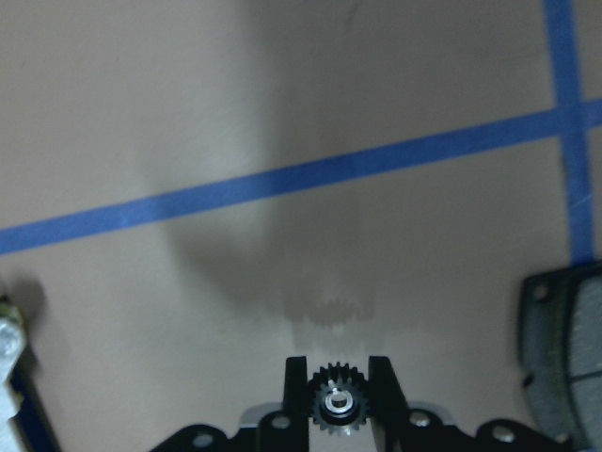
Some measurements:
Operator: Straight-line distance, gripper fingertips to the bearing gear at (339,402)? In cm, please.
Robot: 1.0
